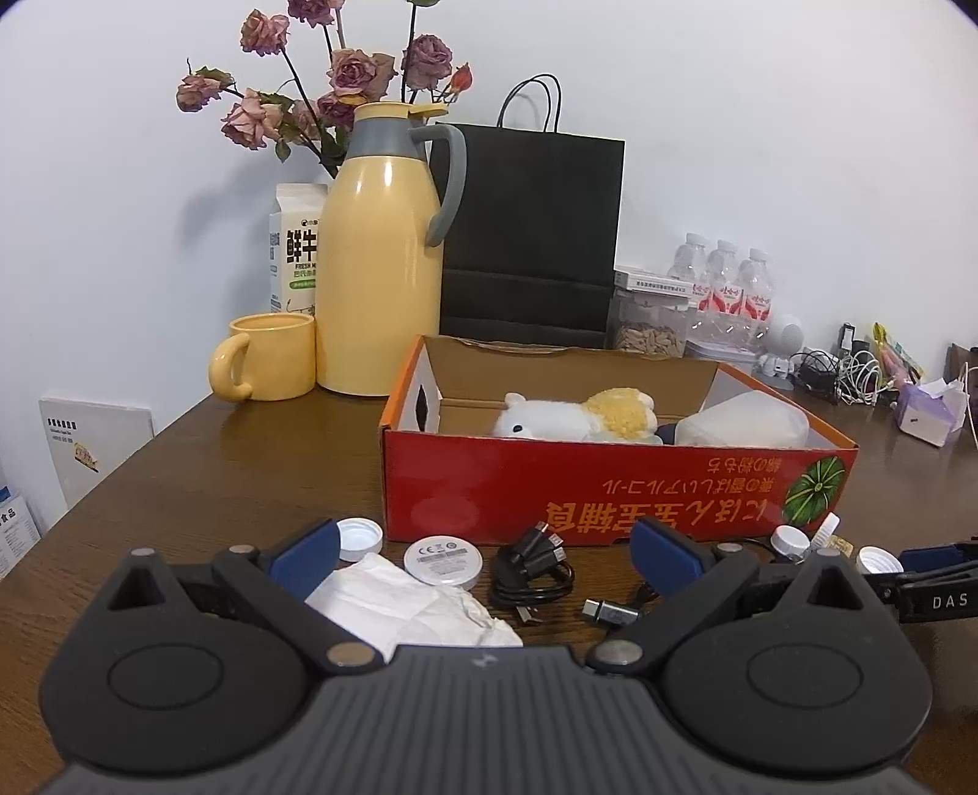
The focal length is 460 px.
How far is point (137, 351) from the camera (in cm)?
69.3
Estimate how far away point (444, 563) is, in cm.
22.3
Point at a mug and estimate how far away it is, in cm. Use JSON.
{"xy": [266, 360], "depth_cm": 41.7}
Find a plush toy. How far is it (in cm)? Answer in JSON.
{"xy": [616, 415], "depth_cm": 30.8}
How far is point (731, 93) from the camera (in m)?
0.562
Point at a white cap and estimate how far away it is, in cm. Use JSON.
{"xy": [361, 536], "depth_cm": 23.6}
